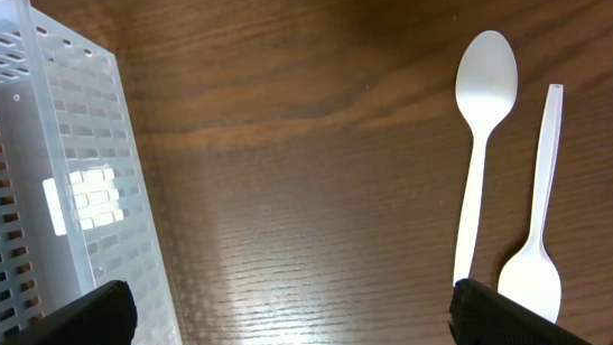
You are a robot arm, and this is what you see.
depth from camera for point [276, 29]
Use centimeters. Use a full sentence.
=> Looking through the camera, point [276, 29] is about 25.2 cm away.
Give me the depth of point [505, 15]. Use centimeters. Use a full sentence.
=> The photo places point [505, 15] at a depth of 23.8 cm.
44 cm — is point [17, 217] closer than that to the camera? Answer yes or no.
=> yes
Given 10 cm, is point [475, 119] nearer the camera than that? Answer yes or no.
=> no
Camera-to-point [391, 15] range (centimeters)? Use a full sentence.
=> In camera coordinates, point [391, 15] has a depth of 24.4 cm.
What's the as-the-crow-flies distance from point [517, 112] to point [276, 29] (centimeters)? Use a full sentence.
=> The distance separating point [517, 112] and point [276, 29] is roughly 16.8 cm.
